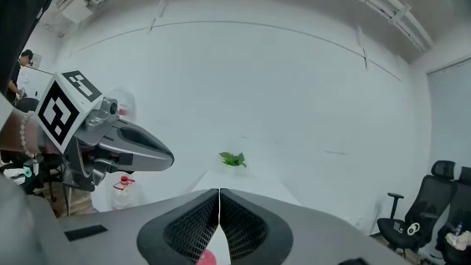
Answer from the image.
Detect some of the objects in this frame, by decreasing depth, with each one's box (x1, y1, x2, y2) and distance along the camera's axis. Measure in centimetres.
green potted plant: [219, 152, 247, 168]; 90.0 cm
plastic water bottle: [111, 176, 139, 210]; 85.6 cm

